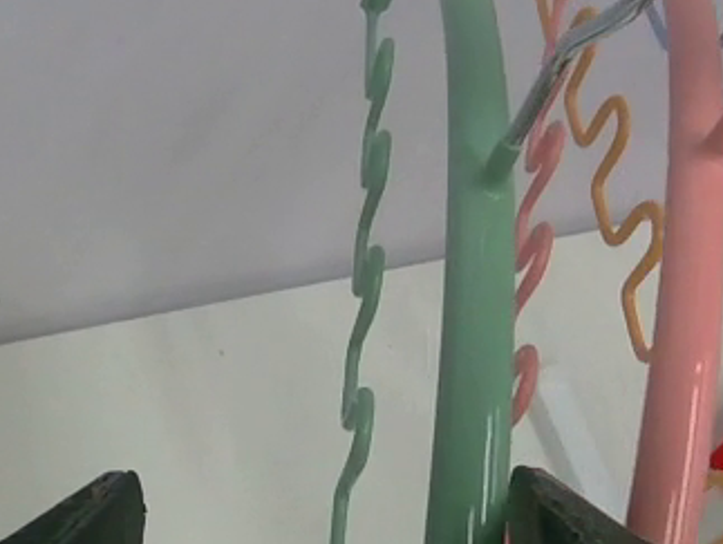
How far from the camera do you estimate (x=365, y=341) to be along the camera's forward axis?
726 mm

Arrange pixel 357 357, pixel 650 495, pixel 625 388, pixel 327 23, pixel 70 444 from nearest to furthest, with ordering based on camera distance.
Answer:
pixel 650 495 → pixel 327 23 → pixel 70 444 → pixel 357 357 → pixel 625 388

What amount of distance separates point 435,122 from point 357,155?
0.061m

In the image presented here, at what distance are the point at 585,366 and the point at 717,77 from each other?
2.021ft

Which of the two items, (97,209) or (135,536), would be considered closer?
(135,536)

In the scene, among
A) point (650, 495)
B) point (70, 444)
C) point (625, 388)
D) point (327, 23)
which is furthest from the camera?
point (625, 388)

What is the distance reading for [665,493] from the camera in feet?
0.459

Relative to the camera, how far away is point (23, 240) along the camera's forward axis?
579mm

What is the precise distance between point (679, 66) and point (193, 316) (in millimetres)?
555

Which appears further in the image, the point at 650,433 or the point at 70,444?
the point at 70,444

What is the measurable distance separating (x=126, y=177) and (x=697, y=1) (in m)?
0.442

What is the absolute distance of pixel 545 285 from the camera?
2.691 feet

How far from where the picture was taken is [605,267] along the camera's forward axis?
0.856 metres

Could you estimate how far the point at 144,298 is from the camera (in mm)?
683

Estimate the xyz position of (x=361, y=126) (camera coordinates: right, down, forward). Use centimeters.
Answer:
(-0.1, -10.0, 63.2)

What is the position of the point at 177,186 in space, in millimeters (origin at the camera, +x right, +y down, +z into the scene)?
(-126, -57, 602)

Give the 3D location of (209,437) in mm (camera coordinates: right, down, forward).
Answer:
(-113, 123, 636)

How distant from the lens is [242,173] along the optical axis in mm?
619

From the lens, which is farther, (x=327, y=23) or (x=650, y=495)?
(x=327, y=23)

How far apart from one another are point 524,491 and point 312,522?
50.4 cm

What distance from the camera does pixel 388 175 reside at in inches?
26.97

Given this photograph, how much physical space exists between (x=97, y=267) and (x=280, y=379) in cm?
16.4

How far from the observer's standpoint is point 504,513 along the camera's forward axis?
0.131 metres
